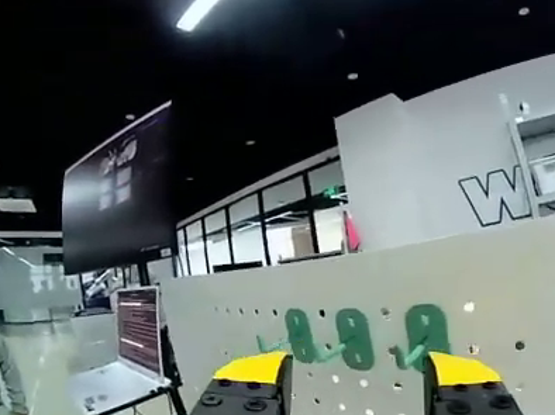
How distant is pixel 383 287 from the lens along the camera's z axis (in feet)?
0.531

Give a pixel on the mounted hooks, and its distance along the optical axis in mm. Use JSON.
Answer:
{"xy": [350, 335], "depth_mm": 179}

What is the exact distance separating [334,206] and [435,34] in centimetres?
248.2

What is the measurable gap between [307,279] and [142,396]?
623 mm

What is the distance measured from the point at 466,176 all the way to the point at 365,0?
1692 millimetres

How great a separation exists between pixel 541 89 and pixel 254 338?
2.847m

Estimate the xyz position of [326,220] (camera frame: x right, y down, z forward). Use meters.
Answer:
(0.649, 0.170, 3.957)

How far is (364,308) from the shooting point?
172mm

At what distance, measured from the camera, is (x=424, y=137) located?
249.4 centimetres

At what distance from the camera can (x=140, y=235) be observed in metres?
0.627

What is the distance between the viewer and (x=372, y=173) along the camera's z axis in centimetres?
273.0

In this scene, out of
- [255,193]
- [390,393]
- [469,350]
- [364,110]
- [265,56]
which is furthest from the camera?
[255,193]

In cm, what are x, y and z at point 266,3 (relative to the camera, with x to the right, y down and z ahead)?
(-16.7, -142.9, 176.0)

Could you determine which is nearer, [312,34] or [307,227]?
[312,34]

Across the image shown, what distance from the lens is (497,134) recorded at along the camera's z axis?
1978mm

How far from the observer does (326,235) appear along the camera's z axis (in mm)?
3937

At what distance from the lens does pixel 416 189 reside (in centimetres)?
244.1

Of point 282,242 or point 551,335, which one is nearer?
point 551,335
